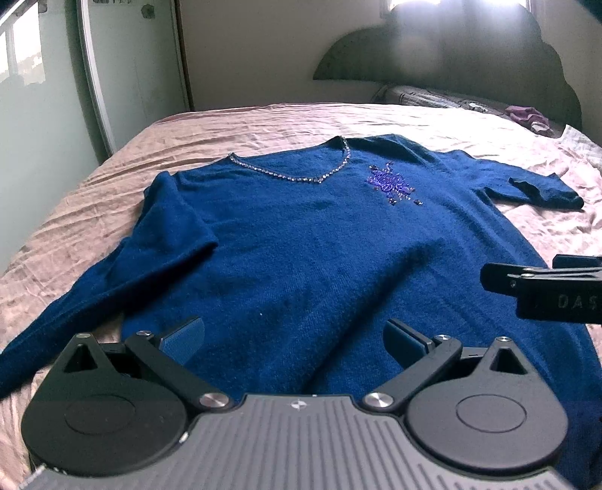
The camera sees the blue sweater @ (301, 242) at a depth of 25.9 cm.
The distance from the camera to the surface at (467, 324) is 17.9 cm.
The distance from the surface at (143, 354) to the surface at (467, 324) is 20.7 cm.
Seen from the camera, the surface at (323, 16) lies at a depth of 110.2 cm.
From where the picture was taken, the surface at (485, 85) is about 120.6 cm away.
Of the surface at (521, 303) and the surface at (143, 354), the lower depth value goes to the surface at (143, 354).
